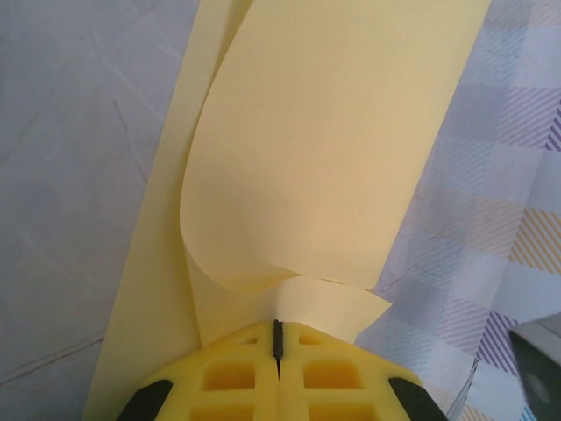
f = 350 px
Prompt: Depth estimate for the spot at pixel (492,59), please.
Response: 17.7 centimetres, roughly.

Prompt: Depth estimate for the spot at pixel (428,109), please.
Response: 12.5 centimetres, roughly.

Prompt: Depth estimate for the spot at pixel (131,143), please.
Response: 5.3 centimetres, roughly.

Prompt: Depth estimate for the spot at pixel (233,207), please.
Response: 7.1 centimetres, roughly.

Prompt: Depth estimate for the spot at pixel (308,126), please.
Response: 8.1 centimetres, roughly.

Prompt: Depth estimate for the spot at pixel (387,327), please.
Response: 16.8 centimetres, roughly.

